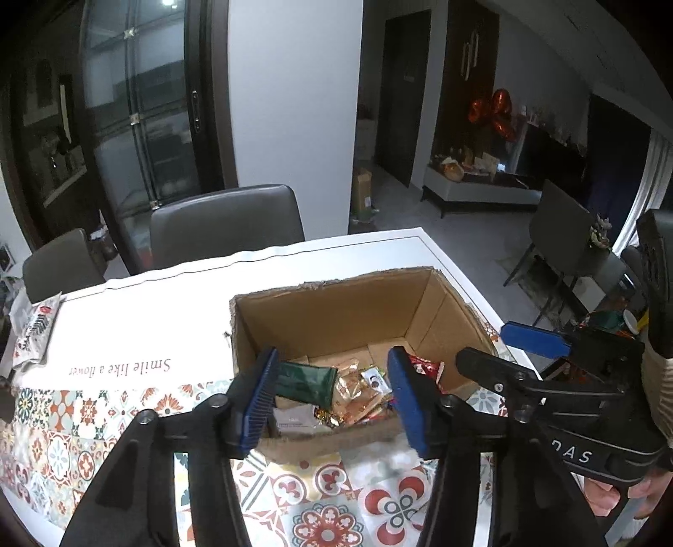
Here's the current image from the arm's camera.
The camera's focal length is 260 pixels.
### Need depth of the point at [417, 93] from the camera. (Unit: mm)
1964 mm

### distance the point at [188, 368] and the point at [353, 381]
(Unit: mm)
250 mm

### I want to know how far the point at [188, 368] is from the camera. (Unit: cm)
33.6 cm

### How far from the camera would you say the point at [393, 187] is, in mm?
2610 mm

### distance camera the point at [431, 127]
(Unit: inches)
77.1 in

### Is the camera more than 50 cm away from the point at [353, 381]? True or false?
False

